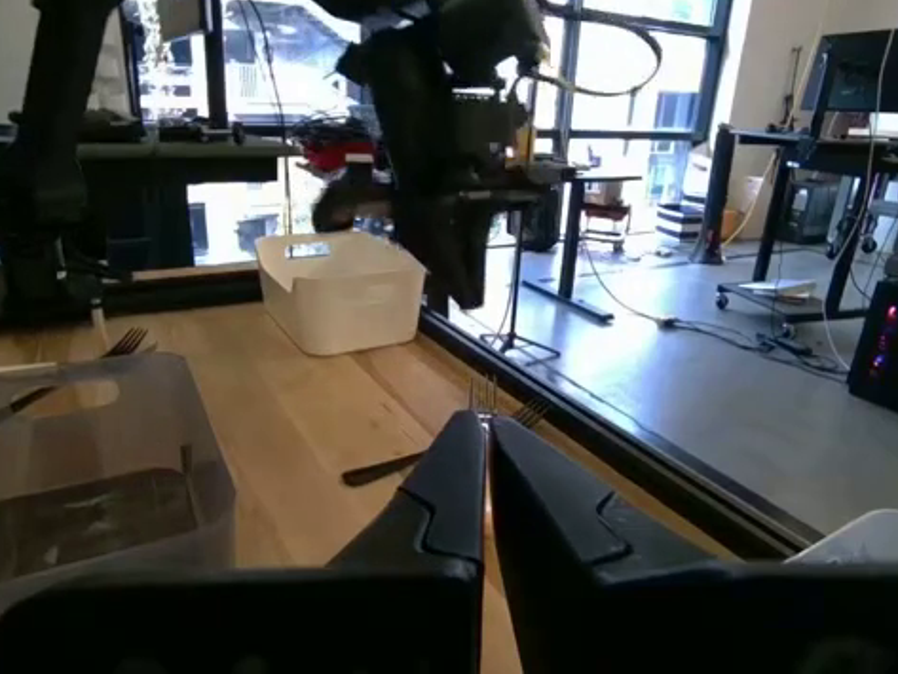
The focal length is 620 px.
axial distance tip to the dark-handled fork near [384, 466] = 10.8 inches
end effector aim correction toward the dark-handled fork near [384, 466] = 2.0 inches left, 7.2 inches down
